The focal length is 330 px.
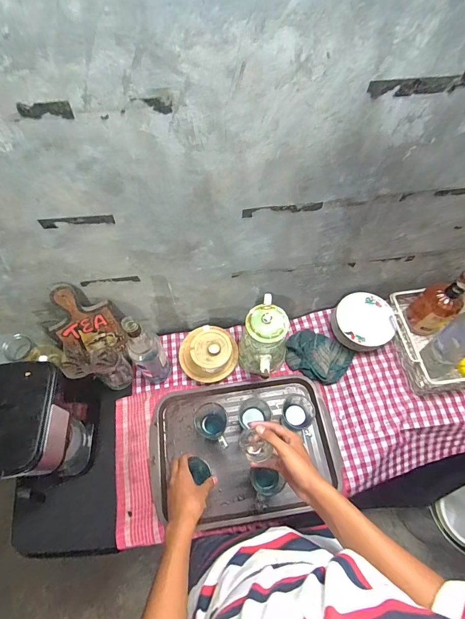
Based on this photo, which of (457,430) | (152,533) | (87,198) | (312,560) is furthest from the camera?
(457,430)

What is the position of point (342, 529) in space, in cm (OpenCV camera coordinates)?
(15.6, 31.4, 47.3)

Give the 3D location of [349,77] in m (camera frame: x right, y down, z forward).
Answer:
(0.146, -0.290, 0.414)

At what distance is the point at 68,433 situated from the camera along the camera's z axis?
2.228ft

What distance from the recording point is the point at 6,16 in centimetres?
32.6

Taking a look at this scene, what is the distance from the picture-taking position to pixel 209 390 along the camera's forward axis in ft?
2.81

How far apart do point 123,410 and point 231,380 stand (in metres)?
0.28

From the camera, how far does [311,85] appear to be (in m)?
0.42

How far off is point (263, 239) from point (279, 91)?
28.1cm

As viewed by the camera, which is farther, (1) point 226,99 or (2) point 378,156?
(2) point 378,156

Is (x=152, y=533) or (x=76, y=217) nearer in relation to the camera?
(x=76, y=217)

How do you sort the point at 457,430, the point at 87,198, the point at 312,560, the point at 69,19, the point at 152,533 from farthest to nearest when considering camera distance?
1. the point at 457,430
2. the point at 152,533
3. the point at 87,198
4. the point at 312,560
5. the point at 69,19

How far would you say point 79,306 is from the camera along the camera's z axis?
74.7cm

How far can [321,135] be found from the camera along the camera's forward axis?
1.578 feet

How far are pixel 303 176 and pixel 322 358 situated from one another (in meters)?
0.50

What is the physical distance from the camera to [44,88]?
384 mm

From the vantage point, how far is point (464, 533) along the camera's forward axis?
133.1 centimetres

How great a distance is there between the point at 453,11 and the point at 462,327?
546 millimetres

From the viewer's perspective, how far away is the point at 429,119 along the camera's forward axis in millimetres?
480

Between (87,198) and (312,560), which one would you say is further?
(87,198)

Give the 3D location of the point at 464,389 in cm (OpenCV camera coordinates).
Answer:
(58.3, 20.0, 83.3)

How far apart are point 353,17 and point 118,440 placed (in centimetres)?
88.1

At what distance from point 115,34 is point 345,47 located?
0.26 metres
